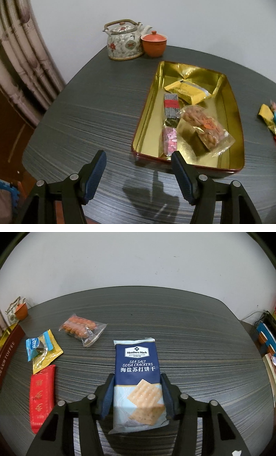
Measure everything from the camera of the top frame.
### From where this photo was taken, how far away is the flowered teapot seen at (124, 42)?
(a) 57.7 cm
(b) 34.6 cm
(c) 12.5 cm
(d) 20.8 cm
b

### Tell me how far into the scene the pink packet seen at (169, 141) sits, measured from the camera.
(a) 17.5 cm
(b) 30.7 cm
a

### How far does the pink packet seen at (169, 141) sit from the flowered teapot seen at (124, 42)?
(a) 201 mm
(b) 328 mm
b

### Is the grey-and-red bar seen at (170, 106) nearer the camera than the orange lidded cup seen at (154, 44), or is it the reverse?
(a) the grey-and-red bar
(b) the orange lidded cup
a

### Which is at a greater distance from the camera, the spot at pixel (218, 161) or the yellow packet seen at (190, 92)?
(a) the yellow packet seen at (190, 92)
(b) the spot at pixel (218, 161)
a

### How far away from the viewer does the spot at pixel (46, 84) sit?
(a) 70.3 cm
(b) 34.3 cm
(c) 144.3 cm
a

